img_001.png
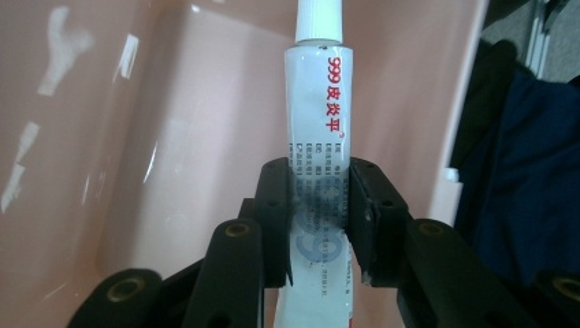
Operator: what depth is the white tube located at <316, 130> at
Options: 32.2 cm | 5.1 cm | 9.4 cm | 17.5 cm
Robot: 9.4 cm
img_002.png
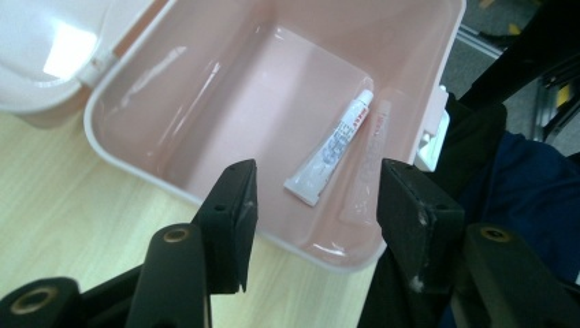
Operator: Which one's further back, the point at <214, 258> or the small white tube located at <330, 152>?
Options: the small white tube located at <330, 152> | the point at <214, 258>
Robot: the small white tube located at <330, 152>
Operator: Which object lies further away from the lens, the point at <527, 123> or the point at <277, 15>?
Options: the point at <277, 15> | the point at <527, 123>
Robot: the point at <527, 123>
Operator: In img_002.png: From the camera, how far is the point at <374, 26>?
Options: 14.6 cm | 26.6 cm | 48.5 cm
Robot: 26.6 cm
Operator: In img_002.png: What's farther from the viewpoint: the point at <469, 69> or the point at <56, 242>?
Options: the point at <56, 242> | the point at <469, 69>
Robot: the point at <469, 69>
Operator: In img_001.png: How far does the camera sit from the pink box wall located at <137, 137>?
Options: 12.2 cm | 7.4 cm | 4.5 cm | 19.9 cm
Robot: 19.9 cm
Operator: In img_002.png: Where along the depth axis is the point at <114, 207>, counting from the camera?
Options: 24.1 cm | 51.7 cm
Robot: 24.1 cm
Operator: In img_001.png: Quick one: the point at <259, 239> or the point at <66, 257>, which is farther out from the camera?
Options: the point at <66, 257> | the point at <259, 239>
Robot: the point at <66, 257>
